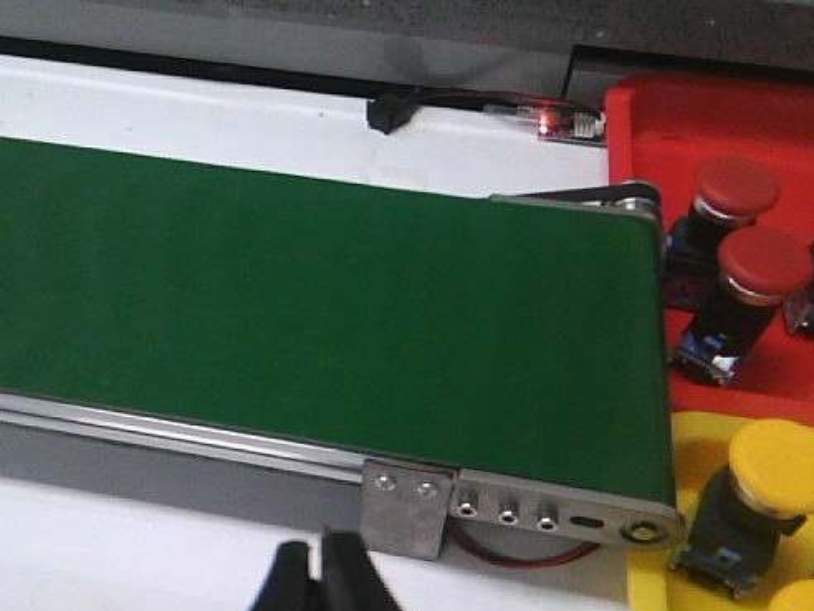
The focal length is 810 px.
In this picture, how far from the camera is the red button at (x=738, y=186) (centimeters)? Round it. 38 cm.
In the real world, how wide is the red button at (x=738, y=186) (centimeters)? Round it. 3 cm.
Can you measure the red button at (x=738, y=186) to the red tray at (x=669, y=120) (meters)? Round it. 0.16 m.
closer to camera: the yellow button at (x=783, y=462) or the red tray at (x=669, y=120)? The yellow button.
